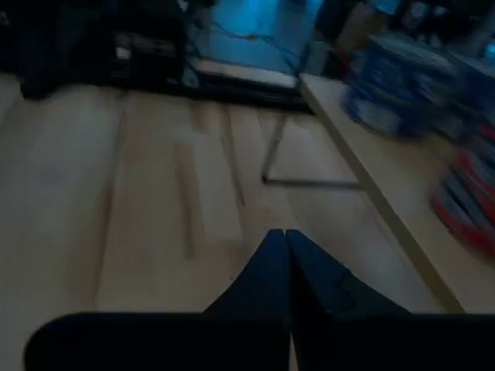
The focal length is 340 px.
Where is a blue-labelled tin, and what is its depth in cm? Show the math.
Position in the image: (406, 68)
Opposite edges: (365, 54), (454, 86)
Size in the image = sqrt((454 - 365)**2 + (86 - 54)**2) = 95 px
True size ~ 7.3 cm
Distance from the camera = focal length * true size / size in the image = 340 * 7.3 / 95 = 26.1 cm
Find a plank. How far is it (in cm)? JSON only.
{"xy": [14, 237], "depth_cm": 28.9}
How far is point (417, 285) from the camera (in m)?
0.37
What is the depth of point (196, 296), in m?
0.29
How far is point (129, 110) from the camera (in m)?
0.49
